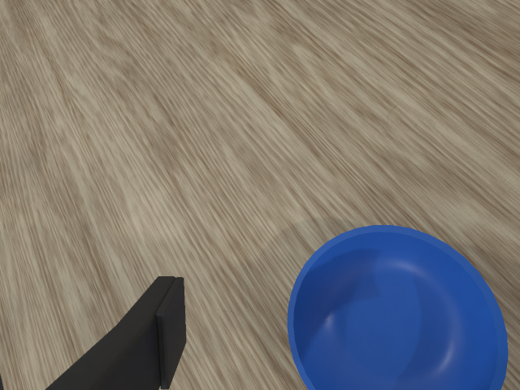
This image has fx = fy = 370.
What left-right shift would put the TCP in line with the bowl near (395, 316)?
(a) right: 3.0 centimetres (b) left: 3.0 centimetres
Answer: a
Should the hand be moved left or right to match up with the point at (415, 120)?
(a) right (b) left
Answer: a
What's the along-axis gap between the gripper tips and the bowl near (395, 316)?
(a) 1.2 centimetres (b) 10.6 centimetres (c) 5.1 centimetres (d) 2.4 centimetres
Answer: c
